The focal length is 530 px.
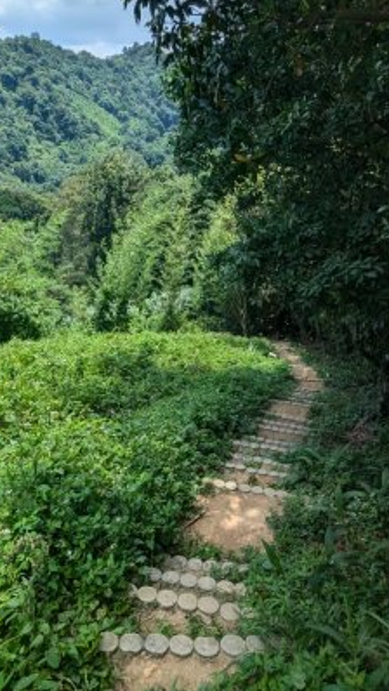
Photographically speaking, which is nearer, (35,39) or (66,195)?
(66,195)

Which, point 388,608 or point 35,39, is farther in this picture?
point 35,39

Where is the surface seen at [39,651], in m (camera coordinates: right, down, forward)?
(-0.61, 1.20, 2.09)

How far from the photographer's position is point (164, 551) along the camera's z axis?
10.0ft

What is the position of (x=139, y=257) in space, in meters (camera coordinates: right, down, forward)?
(-1.65, -2.63, 15.55)

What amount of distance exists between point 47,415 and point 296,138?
9.87 ft

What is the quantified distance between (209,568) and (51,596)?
3.02 feet

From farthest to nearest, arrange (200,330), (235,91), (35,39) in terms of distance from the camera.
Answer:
(35,39)
(200,330)
(235,91)

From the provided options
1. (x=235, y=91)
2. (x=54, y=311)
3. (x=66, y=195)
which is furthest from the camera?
(x=66, y=195)

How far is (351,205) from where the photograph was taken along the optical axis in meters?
4.50

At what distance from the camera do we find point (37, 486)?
2851mm

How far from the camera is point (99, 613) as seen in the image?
2.42 metres

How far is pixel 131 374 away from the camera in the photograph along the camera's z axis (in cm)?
612

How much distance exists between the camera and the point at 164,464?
11.9 feet

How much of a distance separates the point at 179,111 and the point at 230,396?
2818mm

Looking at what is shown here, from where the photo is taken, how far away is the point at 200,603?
2652 millimetres

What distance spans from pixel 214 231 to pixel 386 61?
11.6m

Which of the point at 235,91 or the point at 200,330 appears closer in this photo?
the point at 235,91

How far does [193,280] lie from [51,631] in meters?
13.2

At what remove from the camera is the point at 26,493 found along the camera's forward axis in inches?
110

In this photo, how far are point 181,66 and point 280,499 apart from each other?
10.1 feet

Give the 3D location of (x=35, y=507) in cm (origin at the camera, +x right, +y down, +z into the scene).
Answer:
(-81, 83, 268)

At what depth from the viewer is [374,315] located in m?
4.52
